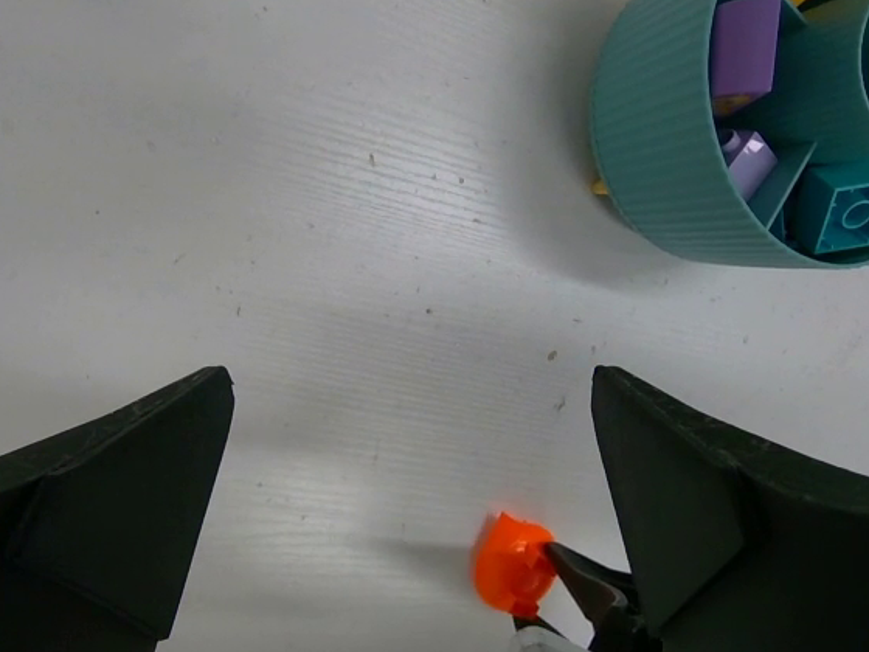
A caption banner slides in from one edge of the photo. From which edge, top or bottom, must it come to cover the purple brick located at (745, 25) before the small orange lego located at (514, 573)?
Answer: top
If you were moving the purple brick located at (745, 25) instead, would you move it right or left, as the camera sees it, to put it dead centre?
Answer: left
If a robot asked for the leftmost of the small orange lego located at (514, 573) and the purple brick located at (745, 25) picked the small orange lego located at (514, 573), did it make a mistake?
Answer: no
